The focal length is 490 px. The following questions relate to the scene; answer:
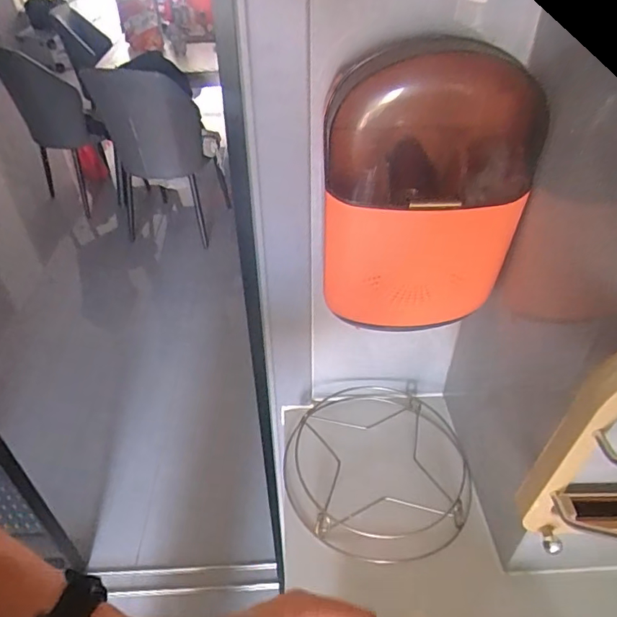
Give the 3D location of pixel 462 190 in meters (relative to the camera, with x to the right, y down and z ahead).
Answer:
(0.148, -0.113, 0.473)

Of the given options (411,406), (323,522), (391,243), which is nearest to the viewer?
(391,243)

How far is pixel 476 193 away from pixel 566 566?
45.1cm

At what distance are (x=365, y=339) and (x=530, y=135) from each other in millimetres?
344

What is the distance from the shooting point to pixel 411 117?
46.2 cm

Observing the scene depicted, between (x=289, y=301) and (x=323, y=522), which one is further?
(x=289, y=301)

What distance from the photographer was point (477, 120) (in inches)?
19.30

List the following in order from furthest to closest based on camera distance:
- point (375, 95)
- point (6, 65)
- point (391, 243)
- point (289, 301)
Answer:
point (6, 65), point (289, 301), point (391, 243), point (375, 95)

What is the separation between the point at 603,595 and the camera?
0.609 meters

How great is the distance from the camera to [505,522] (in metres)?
0.648

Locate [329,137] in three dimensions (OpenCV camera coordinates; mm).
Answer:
(21, -169, 486)

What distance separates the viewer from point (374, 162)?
525 mm

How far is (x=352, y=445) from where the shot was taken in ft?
2.269

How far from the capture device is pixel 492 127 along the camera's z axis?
502mm

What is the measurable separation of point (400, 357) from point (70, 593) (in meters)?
0.534

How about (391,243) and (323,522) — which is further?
(323,522)

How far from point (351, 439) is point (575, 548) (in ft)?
0.962

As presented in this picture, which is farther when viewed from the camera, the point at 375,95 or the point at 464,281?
the point at 464,281

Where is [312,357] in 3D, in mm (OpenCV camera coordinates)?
(6, 71, 710)

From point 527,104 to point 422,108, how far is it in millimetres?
95

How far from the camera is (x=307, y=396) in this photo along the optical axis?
0.748m

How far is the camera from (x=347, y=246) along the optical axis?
19.63 inches

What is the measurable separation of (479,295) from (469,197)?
0.136 meters
